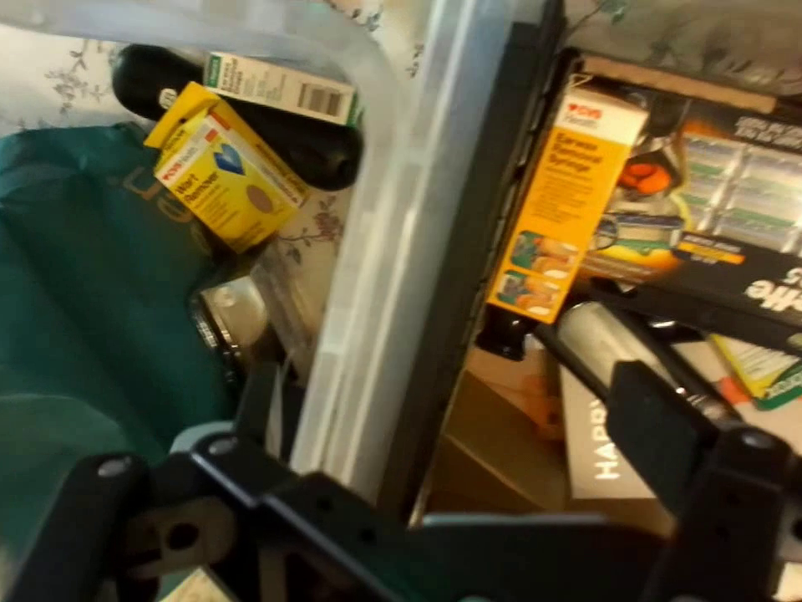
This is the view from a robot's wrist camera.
The width across the yellow box at pixel <231, 181> works out to 11 centimetres.
Of the yellow box at pixel <231, 181> and the teal bag, the camera is closer to the teal bag.
